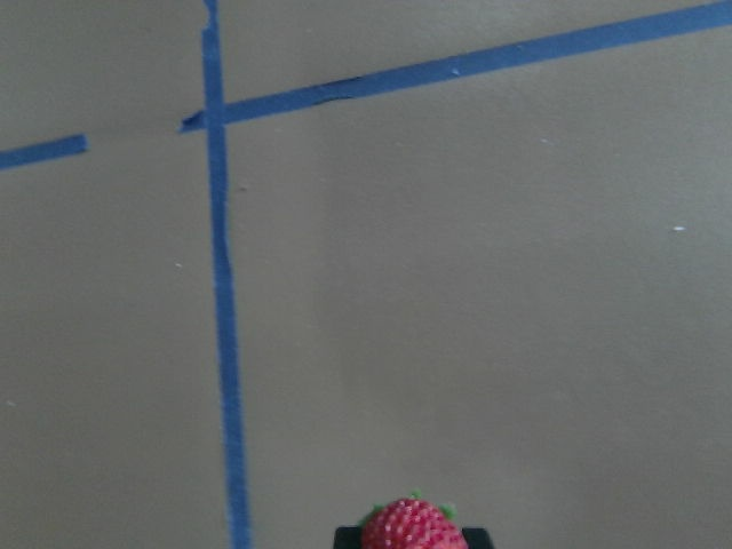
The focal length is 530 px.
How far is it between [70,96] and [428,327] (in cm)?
21.7

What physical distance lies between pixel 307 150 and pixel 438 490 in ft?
0.51

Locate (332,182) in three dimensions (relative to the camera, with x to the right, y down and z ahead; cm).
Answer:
(-1.6, -4.0, 23.3)

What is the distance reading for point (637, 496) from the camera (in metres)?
0.19

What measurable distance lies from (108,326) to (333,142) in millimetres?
137

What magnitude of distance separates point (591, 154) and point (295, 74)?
0.440ft

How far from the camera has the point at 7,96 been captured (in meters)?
0.28

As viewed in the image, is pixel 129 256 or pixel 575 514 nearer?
pixel 575 514

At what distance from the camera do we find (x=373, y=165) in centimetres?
23.0

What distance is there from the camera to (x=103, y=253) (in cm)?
25.6

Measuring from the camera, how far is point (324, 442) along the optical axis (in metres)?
0.22

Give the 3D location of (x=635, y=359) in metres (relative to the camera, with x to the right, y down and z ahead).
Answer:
(0.100, 0.033, 0.198)

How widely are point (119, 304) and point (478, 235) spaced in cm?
16.9

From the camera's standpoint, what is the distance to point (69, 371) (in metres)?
0.25

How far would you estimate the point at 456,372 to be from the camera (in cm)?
21.2

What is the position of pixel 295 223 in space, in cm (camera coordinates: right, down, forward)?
(-3.2, -2.2, 23.5)

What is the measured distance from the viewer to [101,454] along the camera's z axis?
0.799ft

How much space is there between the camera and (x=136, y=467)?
239 millimetres

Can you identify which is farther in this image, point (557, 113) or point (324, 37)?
point (324, 37)

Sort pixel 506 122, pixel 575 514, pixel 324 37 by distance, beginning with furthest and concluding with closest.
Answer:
pixel 324 37
pixel 506 122
pixel 575 514

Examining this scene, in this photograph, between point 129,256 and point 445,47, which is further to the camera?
point 129,256

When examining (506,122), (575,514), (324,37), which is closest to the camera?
(575,514)

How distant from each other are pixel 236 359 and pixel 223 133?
105 mm
